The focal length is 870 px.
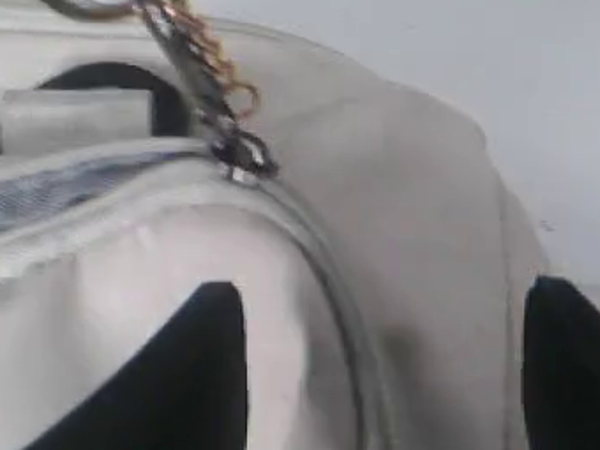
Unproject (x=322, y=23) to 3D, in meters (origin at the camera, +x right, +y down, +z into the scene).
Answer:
(0.013, -0.127, 0.540)

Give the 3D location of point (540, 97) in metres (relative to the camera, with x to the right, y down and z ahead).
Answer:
(0.129, -0.067, 0.453)

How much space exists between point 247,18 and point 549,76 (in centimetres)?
20.5

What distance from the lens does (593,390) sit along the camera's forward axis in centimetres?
8.8

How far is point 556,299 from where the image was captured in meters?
0.11

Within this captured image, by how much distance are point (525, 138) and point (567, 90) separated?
4.6 cm

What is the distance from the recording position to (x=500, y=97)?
458 millimetres

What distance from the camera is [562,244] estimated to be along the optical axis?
38.4cm

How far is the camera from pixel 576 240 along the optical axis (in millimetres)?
384

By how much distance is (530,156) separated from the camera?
1.389 ft

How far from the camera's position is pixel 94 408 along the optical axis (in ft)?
0.29

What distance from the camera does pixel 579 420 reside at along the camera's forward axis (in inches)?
3.60

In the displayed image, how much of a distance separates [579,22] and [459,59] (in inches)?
2.98

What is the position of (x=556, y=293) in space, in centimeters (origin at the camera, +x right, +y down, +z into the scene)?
(3.2, 0.9, 10.9)

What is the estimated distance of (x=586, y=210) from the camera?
0.40 meters
